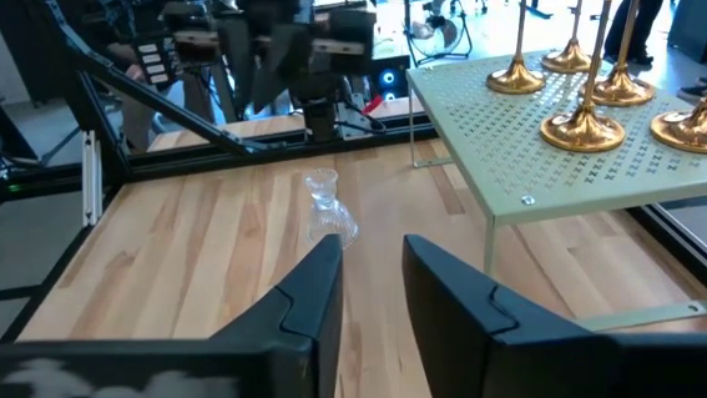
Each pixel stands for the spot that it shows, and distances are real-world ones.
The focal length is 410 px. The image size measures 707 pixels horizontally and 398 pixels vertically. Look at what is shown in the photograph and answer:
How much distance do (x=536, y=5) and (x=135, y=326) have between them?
13.235 feet

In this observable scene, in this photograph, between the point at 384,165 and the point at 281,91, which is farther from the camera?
the point at 384,165

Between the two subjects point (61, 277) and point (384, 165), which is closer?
point (61, 277)

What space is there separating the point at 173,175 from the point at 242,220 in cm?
20.9

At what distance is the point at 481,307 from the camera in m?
0.068

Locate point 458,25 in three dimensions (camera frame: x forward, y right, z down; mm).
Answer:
(3421, 888, -1473)

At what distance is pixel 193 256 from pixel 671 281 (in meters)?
0.537

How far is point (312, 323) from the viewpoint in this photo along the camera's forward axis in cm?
6.2

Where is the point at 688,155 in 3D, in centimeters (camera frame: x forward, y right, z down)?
(32.3, 26.4, -3.4)

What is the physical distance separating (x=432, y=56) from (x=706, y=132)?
2.902m

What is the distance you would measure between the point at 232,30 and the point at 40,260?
46.8 centimetres

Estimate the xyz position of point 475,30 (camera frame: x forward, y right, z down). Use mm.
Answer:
(3532, 1069, -1476)

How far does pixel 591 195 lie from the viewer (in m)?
0.299

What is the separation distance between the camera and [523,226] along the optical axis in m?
0.497

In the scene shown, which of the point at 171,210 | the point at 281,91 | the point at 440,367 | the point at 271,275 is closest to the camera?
the point at 440,367

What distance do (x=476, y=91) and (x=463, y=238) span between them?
0.174 meters

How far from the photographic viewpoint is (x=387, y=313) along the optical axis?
0.419 meters

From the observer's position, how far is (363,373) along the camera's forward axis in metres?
0.370

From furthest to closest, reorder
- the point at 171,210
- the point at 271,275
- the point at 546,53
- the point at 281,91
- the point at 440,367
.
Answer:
the point at 171,210 > the point at 546,53 > the point at 271,275 > the point at 281,91 > the point at 440,367

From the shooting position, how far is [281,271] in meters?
0.484

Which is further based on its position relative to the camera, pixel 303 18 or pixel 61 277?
pixel 61 277

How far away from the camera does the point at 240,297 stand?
0.458m

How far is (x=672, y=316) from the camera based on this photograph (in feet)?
1.246
